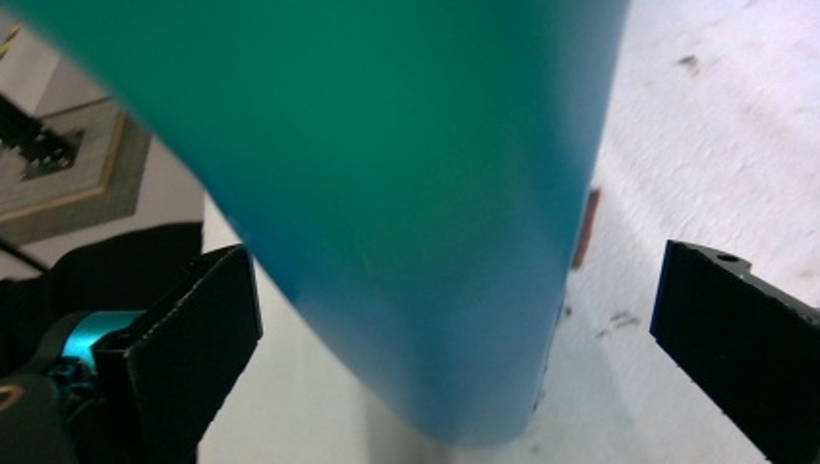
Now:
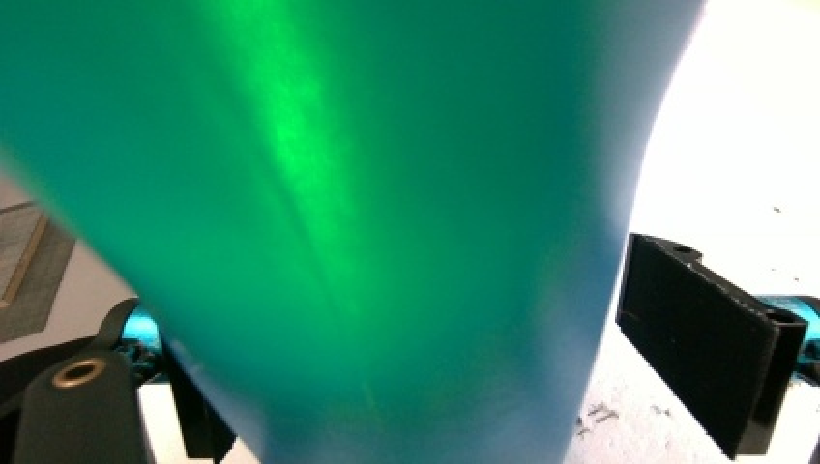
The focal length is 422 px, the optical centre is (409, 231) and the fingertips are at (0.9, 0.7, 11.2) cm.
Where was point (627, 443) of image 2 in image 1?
[643, 347]
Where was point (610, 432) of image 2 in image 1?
[629, 336]
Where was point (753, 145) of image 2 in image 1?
out of view
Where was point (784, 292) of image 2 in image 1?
out of view
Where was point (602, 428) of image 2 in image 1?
[622, 332]
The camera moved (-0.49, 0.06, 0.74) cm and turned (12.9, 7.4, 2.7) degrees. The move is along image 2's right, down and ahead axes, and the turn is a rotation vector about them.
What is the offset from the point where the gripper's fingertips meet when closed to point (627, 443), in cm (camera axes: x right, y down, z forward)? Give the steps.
Match in image 1: (643, 347)
Lens distortion: small
Without the rotation = (643, 347) rotated by (-12.9, -7.4, -2.7) degrees = (600, 436)
Parallax in x = 600 − 627 = -27 px
Pixels from centre = 600 − 409 = 191 px
Depth = (focal length × move right − pixels from centre × move ahead) ÷ parallax = (422 × (-0.49) − 191 × 0.74) ÷ (-27) = (-206.78 − 141.34) ÷ (-27) = -348.12 ÷ (-27) = 12.9 cm
Right of the camera = (x − centre x) × depth ÷ focal length = (627 − 409) × 12.9 ÷ 422 = 6.7 cm
Down from the camera = (y − centre y) × depth ÷ focal length = (443 − 231) × 12.9 ÷ 422 = 6.5 cm
From the fingertips = (right, down, depth) − fingertips = (6.7, 6.5, 12.9) − (0.9, 0.7, 11.2) = (5.8, 5.8, 1.7) cm
Between the fingers? no
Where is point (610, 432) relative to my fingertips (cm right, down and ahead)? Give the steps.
Match in image 1: (629, 336)
Lens distortion: small
Without the rotation = (629, 336) rotated by (-12.9, -7.4, -2.7) degrees = (585, 425)
Parallax in x = 585 − 610 = -25 px
Pixels from centre = 585 − 409 = 176 px
Depth = (focal length × move right − pixels from centre × move ahead) ÷ parallax = (422 × (-0.49) − 176 × 0.74) ÷ (-25) = (-206.78 − 130.24) ÷ (-25) = -337.02 ÷ (-25) = 13.5 cm
Right of the camera = (x − centre x) × depth ÷ focal length = (610 − 409) × 13.5 ÷ 422 = 6.4 cm
Down from the camera = (y − centre y) × depth ÷ focal length = (432 − 231) × 13.5 ÷ 422 = 6.4 cm
From the fingertips = (right, down, depth) − fingertips = (6.4, 6.4, 13.5) − (0.9, 0.7, 11.2) = (5.5, 5.7, 2.3) cm
Between the fingers? no
